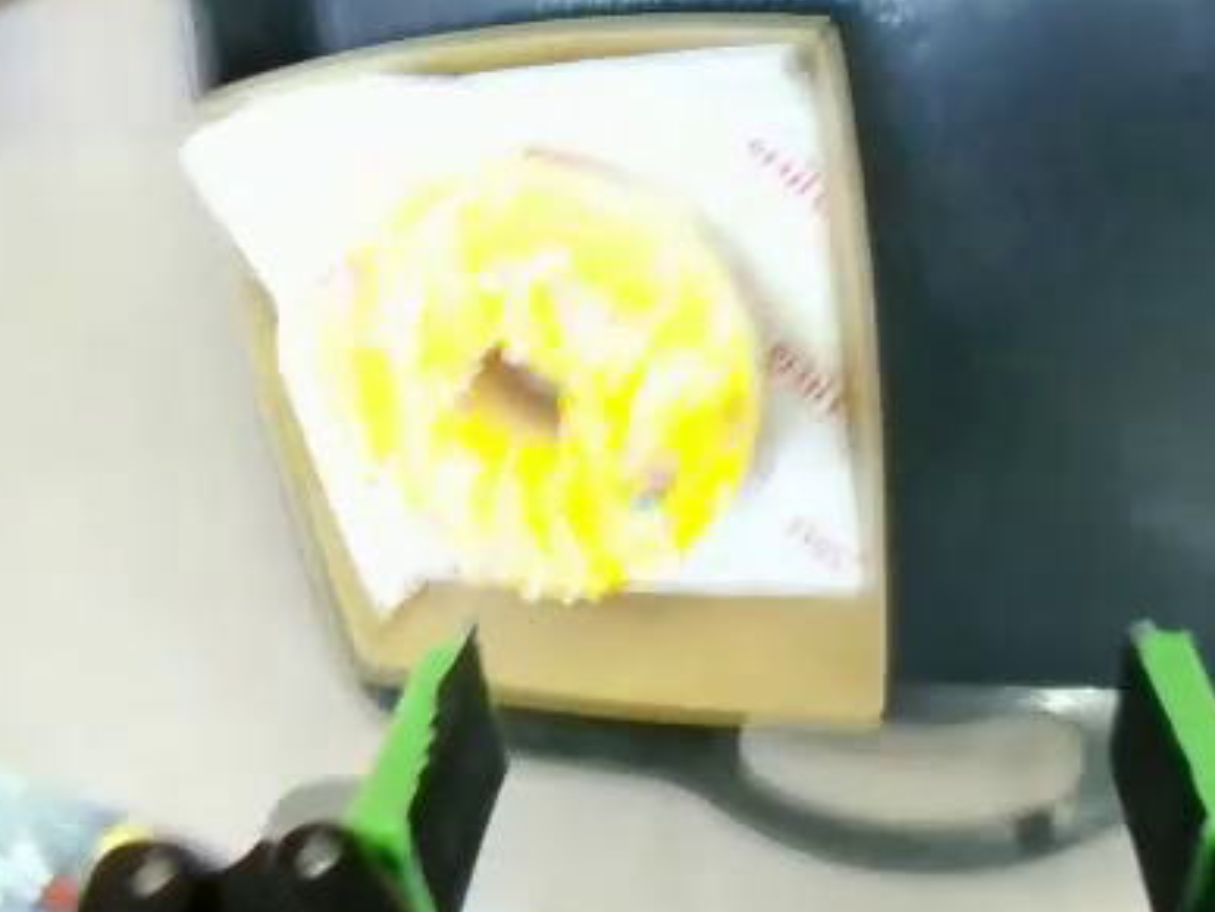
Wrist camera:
1. Ignore everything else; how wide is the yellow donut in meters?
approx. 0.087 meters
2. Say the depth of the yellow donut. (Unit: meters)
approx. 0.214 meters
